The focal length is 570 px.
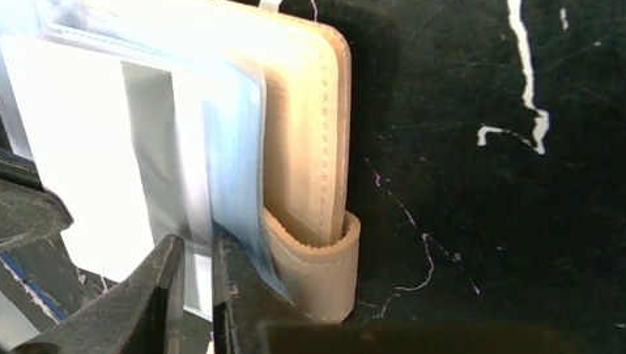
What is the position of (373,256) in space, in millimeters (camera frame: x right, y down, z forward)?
(12, 17, 123)

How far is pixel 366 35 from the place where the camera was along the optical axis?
0.099m

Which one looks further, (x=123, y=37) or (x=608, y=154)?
(x=123, y=37)

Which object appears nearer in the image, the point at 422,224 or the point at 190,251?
the point at 422,224

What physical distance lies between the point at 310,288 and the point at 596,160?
58 mm

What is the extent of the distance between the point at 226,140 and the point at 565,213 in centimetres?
6.2

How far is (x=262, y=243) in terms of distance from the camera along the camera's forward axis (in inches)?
4.81

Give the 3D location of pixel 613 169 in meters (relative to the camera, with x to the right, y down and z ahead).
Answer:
(0.041, -0.001, 0.085)

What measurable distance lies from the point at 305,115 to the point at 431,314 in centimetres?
4.9

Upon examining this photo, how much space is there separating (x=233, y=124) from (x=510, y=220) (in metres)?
0.053

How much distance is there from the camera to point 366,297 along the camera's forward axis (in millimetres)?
130

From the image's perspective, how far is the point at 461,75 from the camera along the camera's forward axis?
0.092 meters

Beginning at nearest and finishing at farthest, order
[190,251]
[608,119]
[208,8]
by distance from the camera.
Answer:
[608,119], [208,8], [190,251]

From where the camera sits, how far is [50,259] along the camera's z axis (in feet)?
0.895

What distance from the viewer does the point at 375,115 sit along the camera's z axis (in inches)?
4.16

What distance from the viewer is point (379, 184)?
0.370 ft

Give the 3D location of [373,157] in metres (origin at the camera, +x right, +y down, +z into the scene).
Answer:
(0.011, -0.004, 0.110)

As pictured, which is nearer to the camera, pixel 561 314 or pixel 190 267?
pixel 561 314

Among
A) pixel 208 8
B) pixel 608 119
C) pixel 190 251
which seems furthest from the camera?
pixel 190 251

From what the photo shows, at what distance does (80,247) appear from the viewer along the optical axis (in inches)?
6.81

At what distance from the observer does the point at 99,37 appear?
5.00 inches

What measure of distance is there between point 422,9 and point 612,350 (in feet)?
0.205

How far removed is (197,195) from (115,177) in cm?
2.9
